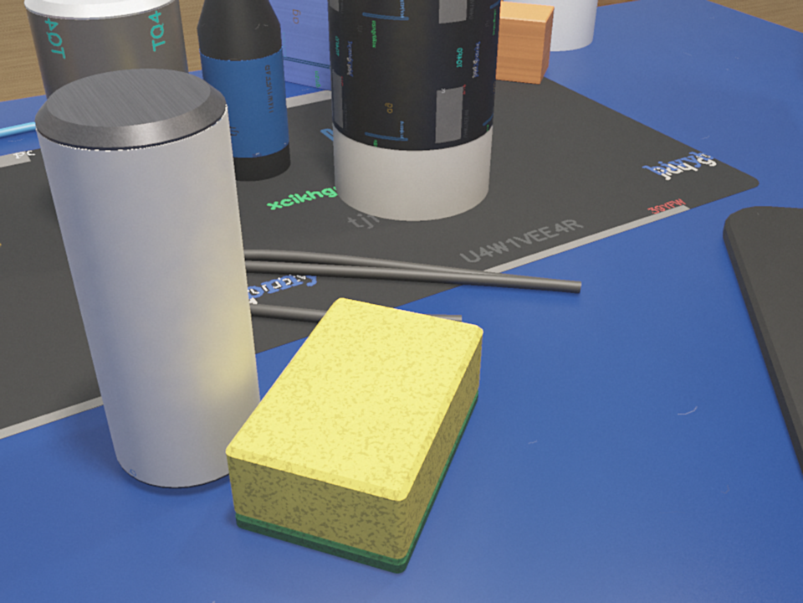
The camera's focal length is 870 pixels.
**How wide does the can at pixel (x=155, y=265) measure?**
About 51 millimeters.

**How wide does the sponge at pixel (x=358, y=434) measure?**
About 69 millimeters.

**The length of the can at pixel (x=155, y=265) is what?**
About 138 millimeters.

**Which of the block at pixel (x=524, y=42) and the sponge at pixel (x=358, y=434) is the camera farther from?**
The block.

